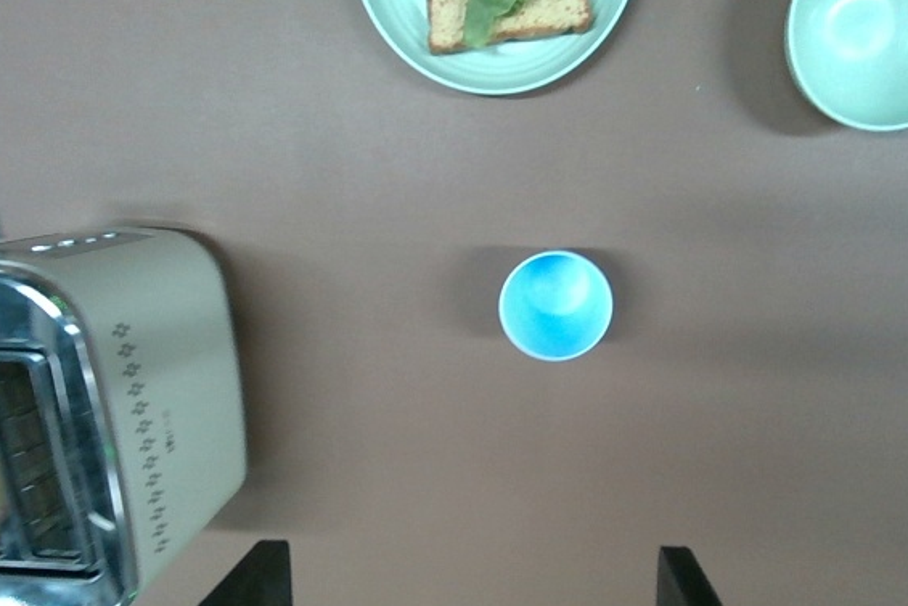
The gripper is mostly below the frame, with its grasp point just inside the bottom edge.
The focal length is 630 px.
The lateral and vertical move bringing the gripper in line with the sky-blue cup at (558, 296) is 2 in right and 3 in up.
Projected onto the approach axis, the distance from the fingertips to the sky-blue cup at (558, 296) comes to 14 in.
